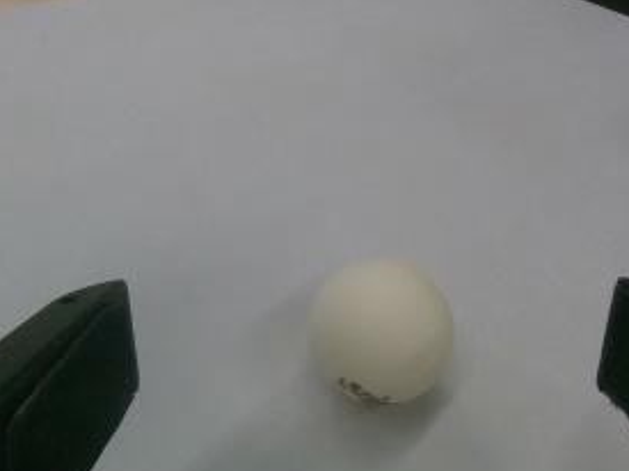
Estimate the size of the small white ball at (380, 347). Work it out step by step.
Physical size ≈ 3.7 cm
Endpoints: (380, 259), (380, 401)
Apparent size = 401 − 259 = 142 px
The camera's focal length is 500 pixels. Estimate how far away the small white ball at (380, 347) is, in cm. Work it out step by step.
Distance = focal length × physical size ÷ apparent size = 500 × 3.7 ÷ 142 = 13.0 cm
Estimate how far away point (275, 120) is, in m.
0.25
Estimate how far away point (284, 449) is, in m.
0.14
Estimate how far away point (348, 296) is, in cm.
12.6
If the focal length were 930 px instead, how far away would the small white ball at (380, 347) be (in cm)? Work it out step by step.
Distance = focal length × physical size ÷ apparent size = 930 × 3.7 ÷ 142 = 24.2 cm
